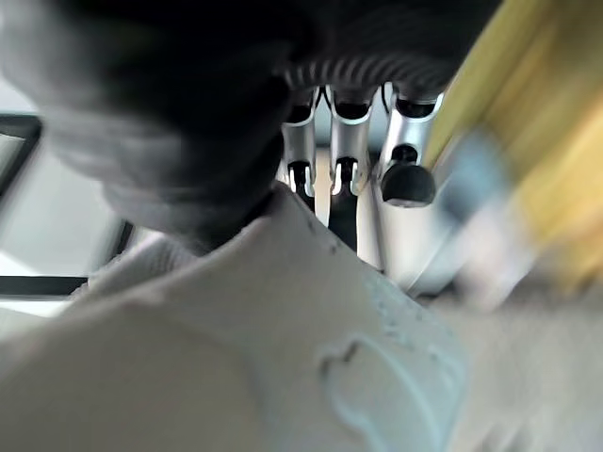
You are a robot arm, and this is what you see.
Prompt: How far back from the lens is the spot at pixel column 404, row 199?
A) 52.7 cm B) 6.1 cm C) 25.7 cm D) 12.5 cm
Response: D

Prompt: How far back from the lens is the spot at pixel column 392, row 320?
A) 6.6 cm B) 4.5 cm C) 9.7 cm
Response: C

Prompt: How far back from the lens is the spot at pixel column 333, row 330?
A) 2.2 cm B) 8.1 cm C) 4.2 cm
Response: B

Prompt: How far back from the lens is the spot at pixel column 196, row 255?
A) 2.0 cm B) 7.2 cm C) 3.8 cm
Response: B

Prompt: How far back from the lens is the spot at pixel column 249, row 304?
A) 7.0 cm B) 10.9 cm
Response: A

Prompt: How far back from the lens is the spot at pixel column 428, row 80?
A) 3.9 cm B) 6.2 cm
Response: B

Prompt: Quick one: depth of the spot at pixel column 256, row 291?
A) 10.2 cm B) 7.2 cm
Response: B

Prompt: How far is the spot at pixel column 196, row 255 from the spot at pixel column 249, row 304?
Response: 1.7 cm.

